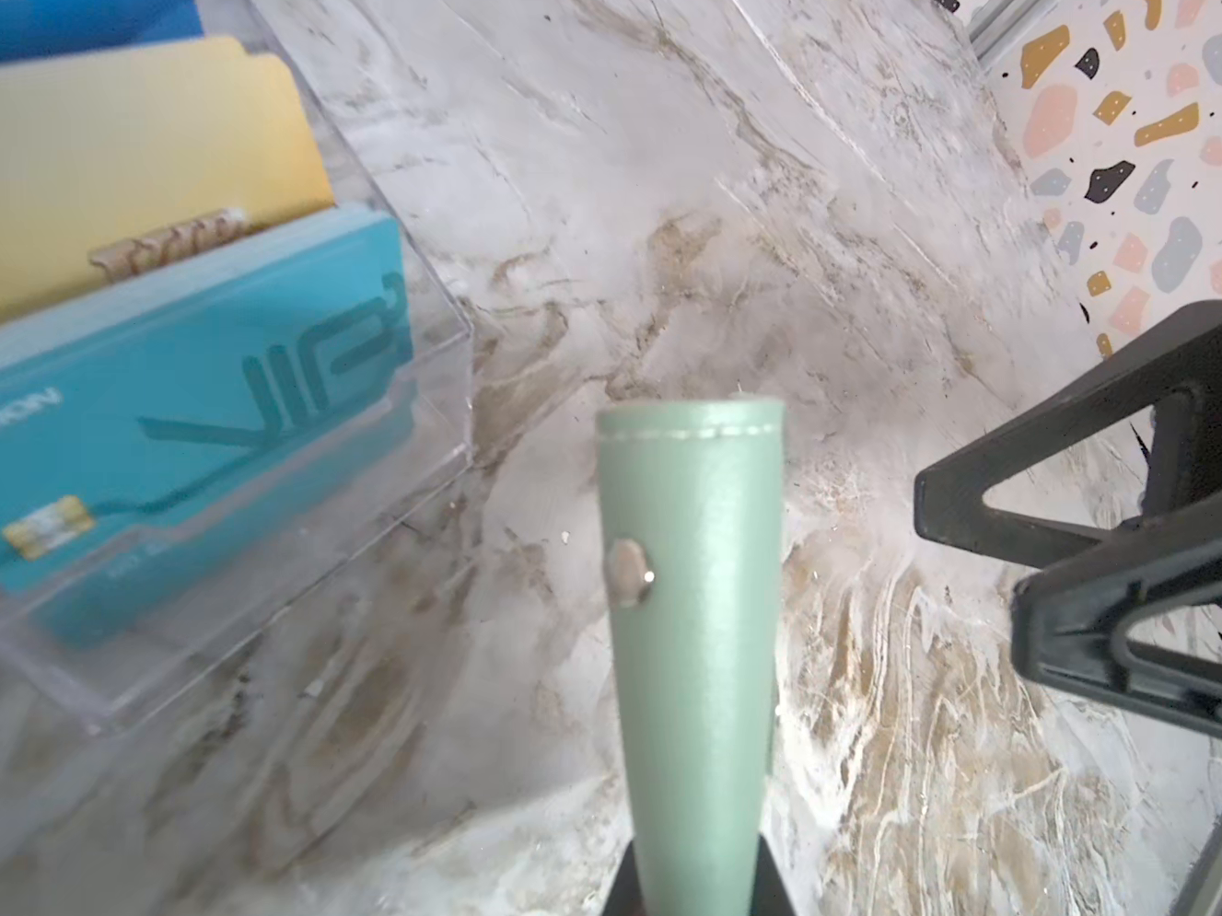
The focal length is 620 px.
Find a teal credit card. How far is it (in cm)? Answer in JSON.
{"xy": [112, 458], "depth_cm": 11.4}
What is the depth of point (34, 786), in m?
0.122
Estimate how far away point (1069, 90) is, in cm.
64.1
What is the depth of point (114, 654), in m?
0.132
